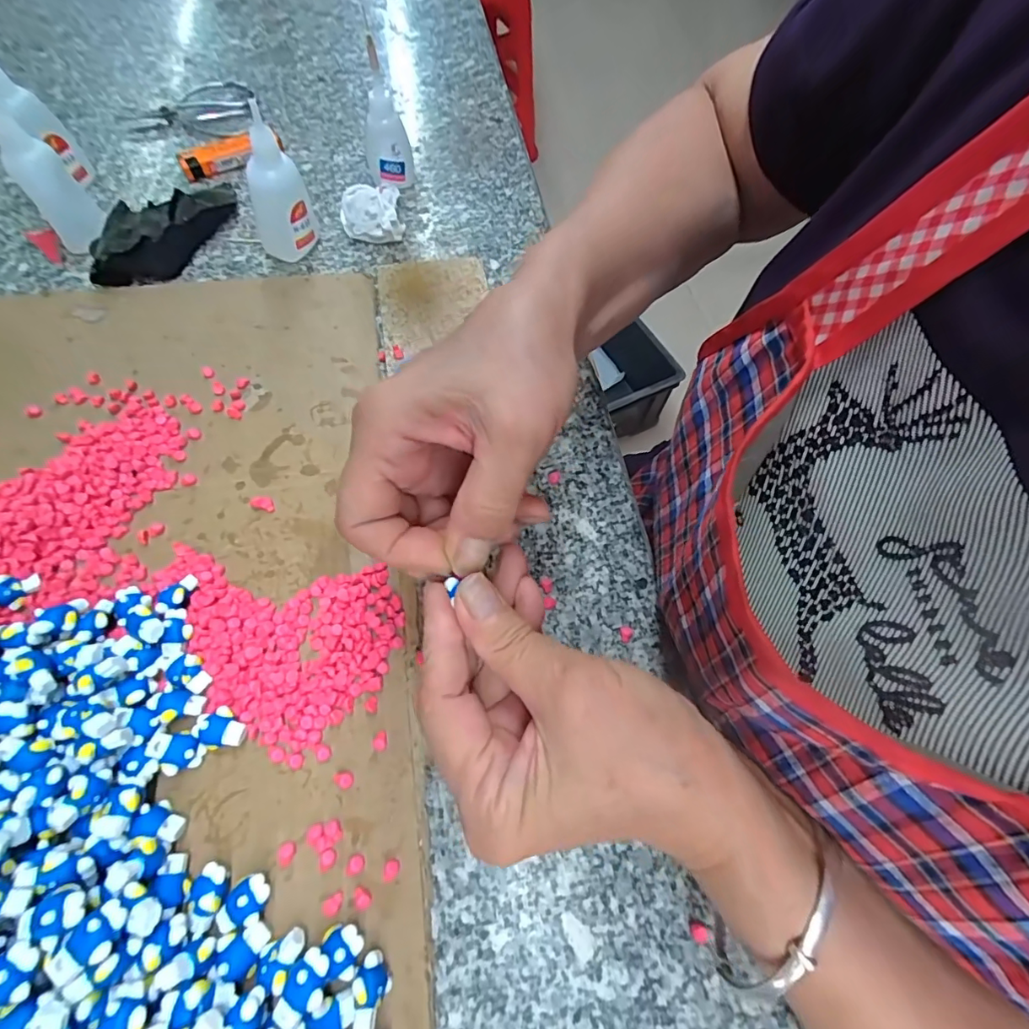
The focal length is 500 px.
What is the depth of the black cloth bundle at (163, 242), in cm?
35.9
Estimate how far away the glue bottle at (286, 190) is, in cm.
33.3
